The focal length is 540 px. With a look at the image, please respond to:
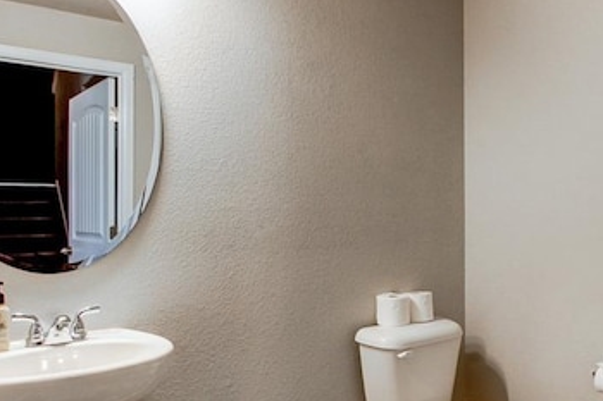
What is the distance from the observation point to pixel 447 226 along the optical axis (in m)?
2.50

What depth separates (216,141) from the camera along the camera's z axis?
1.97 metres

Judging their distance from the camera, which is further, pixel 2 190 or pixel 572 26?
pixel 572 26

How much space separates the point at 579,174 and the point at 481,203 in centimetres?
53

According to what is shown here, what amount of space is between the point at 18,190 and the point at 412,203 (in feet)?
4.86

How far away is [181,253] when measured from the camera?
1891 millimetres

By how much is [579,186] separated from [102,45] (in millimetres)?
1773

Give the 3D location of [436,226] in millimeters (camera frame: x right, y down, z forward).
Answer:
(639, 121, 2468)

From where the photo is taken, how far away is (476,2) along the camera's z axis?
2522mm

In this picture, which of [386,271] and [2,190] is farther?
[386,271]

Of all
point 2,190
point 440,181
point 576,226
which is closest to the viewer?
point 2,190

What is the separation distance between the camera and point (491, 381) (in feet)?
7.83

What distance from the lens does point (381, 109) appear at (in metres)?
2.33

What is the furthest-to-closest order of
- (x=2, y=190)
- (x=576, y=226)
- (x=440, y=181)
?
1. (x=440, y=181)
2. (x=576, y=226)
3. (x=2, y=190)

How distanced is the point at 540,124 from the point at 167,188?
1501 millimetres

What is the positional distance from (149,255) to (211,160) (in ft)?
1.25

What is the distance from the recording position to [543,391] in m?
2.13

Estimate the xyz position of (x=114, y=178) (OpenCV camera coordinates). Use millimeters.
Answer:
(-574, -67, 1814)

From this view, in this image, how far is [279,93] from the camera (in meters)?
2.09

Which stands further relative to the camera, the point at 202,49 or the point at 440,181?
the point at 440,181

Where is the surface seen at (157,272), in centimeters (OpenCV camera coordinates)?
(-46, 24, 185)

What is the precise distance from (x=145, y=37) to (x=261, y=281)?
2.99ft

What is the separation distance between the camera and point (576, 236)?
2.03 m
